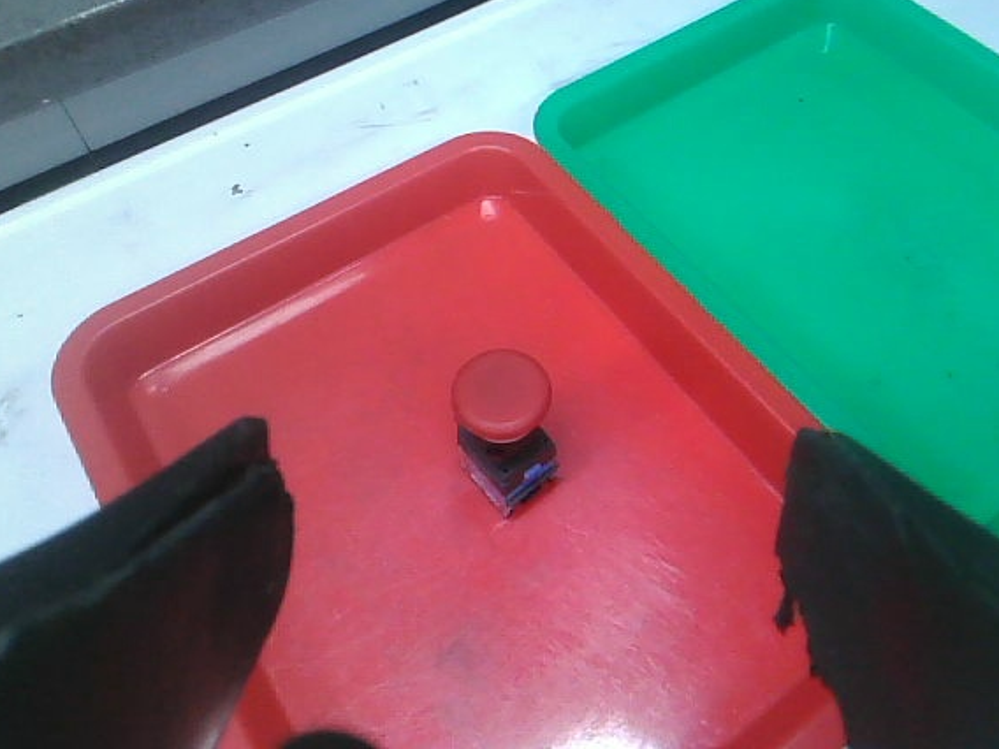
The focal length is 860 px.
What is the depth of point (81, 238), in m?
0.472
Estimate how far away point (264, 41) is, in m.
0.516
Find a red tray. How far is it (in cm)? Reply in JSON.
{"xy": [600, 618], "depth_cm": 34.7}
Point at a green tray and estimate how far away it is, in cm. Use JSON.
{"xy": [873, 196], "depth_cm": 47.9}
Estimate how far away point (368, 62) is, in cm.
56.0
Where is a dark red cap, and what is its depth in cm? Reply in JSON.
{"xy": [502, 389], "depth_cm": 32.0}
